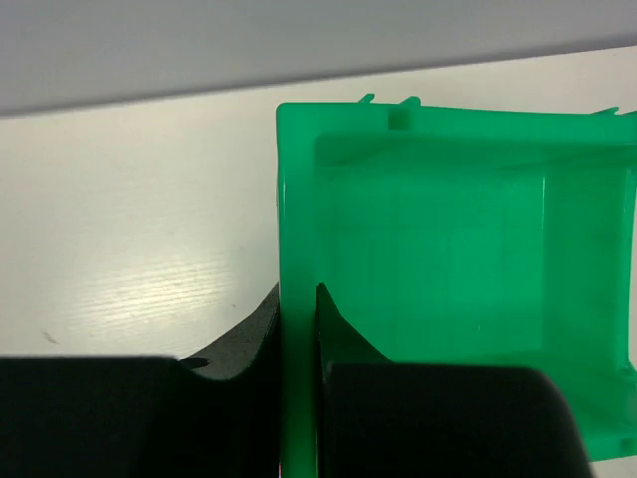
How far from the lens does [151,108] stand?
0.944ft

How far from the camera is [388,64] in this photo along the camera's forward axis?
12.15 inches

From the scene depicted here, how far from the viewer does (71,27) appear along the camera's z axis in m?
0.191

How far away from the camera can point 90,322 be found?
10.79 inches

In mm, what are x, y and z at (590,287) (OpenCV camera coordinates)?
(135, 23, 190)

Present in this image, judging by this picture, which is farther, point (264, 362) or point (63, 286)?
point (63, 286)

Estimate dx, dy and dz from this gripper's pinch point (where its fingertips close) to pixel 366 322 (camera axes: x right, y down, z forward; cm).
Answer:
(3.1, 2.2, 4.5)

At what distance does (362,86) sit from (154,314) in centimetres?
24.2

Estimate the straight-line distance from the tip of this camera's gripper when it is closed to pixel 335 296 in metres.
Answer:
0.045

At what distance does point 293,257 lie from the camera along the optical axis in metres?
0.109

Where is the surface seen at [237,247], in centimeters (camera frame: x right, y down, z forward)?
(-6.1, 0.4, 29.7)

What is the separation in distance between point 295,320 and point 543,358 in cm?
16.4

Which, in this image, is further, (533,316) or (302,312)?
(533,316)

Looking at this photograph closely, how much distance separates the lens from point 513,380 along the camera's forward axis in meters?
0.034

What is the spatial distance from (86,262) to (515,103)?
1.239 feet

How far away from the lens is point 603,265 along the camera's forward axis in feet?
0.603

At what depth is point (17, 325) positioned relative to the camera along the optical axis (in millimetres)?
265

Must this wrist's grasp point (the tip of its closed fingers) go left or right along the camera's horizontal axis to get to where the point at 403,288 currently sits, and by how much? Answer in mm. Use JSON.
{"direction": "right", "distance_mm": 50}

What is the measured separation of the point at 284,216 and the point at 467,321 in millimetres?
139

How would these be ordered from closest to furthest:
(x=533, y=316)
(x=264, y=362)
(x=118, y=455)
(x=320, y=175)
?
1. (x=118, y=455)
2. (x=264, y=362)
3. (x=320, y=175)
4. (x=533, y=316)

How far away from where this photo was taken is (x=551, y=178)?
0.202 metres

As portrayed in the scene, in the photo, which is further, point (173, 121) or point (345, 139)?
point (173, 121)

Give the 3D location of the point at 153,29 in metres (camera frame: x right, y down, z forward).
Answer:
(-0.087, -0.113, 0.205)

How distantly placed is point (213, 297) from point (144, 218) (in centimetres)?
7.6

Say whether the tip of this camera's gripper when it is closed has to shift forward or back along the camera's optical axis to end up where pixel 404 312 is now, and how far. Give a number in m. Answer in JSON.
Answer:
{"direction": "forward", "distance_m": 0.048}

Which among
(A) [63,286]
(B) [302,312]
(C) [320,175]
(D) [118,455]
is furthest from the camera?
(A) [63,286]

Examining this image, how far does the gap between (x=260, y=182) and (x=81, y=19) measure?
149mm
